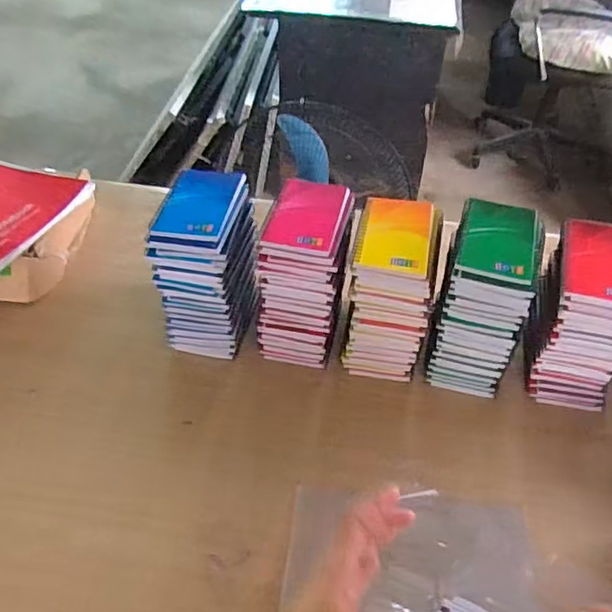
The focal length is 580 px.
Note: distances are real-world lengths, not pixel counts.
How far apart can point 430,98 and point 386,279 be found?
180.9cm

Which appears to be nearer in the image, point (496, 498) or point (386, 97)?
point (496, 498)

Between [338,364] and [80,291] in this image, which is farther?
[80,291]

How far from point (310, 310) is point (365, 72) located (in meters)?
1.718

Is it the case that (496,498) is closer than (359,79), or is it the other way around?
(496,498)

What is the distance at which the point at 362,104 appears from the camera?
2240 mm

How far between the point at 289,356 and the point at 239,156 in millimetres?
2062

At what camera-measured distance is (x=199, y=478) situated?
678mm

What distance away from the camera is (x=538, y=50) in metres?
2.520

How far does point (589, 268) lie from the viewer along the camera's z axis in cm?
62.4

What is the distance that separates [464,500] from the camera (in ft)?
2.143

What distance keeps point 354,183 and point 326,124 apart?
25.5cm

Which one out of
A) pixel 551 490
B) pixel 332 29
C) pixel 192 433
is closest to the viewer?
pixel 551 490

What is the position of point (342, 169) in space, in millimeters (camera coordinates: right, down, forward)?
(145, -548, 2331)

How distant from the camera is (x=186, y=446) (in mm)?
703

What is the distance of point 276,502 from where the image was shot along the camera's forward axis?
660 mm

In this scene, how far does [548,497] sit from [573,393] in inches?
6.21

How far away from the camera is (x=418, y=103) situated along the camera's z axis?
223.3 cm

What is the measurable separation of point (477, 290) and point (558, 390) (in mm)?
207

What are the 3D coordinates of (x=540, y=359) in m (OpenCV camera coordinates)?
(0.286, 0.066, 0.700)

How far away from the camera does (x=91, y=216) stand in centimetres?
103.5

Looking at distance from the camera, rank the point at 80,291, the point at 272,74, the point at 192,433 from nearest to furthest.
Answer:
1. the point at 192,433
2. the point at 80,291
3. the point at 272,74

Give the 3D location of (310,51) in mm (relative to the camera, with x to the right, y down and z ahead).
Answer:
(17, -958, 2200)
